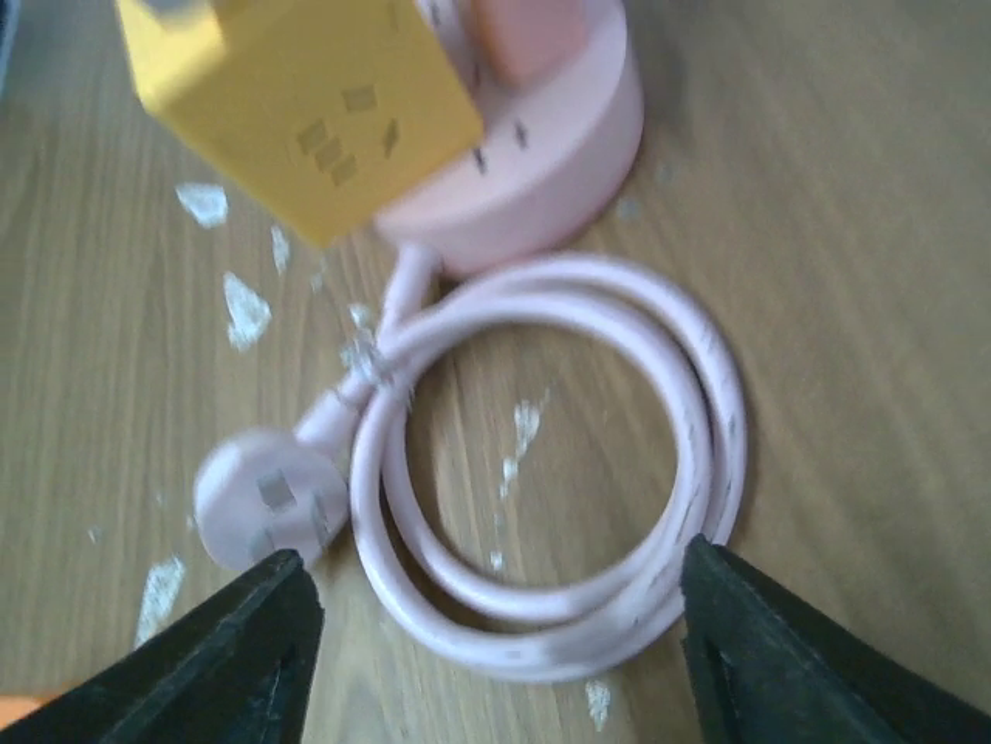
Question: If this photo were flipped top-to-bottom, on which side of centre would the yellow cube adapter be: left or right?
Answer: Left.

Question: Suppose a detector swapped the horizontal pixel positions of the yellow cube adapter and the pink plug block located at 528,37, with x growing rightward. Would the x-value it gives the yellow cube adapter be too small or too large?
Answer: Too large.

